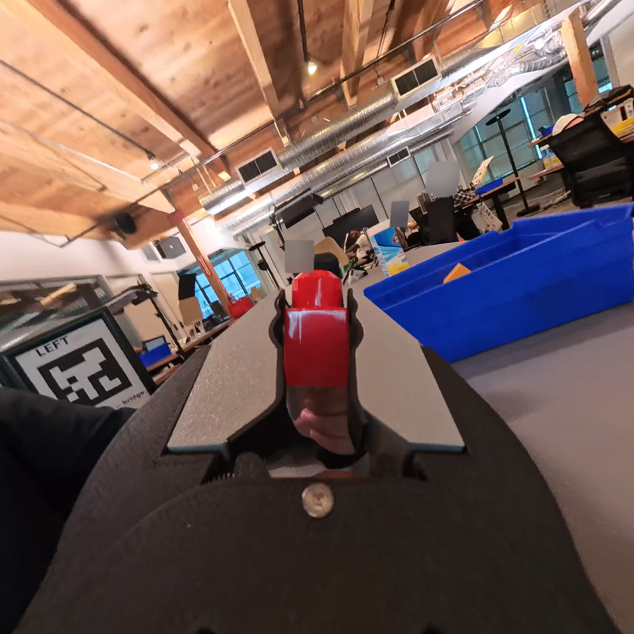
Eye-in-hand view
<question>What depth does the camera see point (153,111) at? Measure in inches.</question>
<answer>~109.0in</answer>
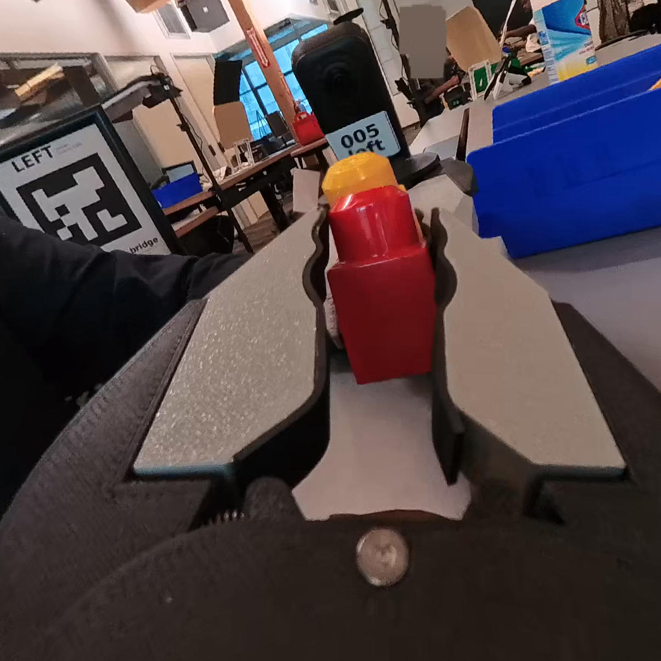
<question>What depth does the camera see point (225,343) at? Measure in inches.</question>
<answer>~3.5in</answer>
